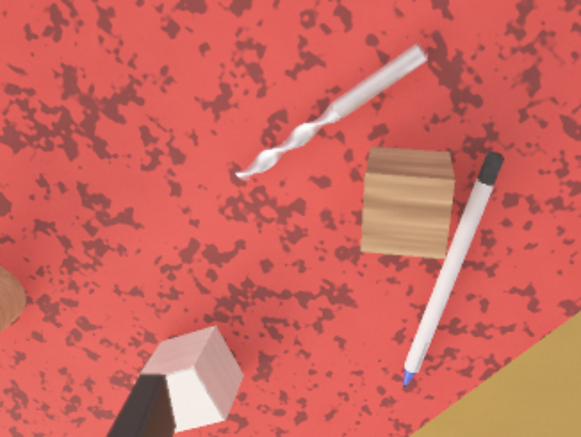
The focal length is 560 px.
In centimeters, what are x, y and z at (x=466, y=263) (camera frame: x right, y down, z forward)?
(7.4, 1.9, 23.0)

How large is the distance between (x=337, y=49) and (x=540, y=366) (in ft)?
0.546

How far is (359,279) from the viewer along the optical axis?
9.58 inches

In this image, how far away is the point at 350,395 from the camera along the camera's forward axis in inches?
10.68

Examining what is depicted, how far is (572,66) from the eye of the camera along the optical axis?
18.9 centimetres

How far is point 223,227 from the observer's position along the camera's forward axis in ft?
0.806

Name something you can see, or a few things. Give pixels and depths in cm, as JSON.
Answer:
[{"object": "pen", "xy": [453, 263], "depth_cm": 22.3}, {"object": "block", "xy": [407, 202], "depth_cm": 19.1}]

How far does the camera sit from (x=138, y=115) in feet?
0.759

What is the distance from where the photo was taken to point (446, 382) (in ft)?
0.844

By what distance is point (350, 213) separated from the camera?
0.231 metres

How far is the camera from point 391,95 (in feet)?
0.679

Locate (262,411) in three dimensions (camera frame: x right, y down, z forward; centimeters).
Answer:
(-1.3, 9.7, 28.6)

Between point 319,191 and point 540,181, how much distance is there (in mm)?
88
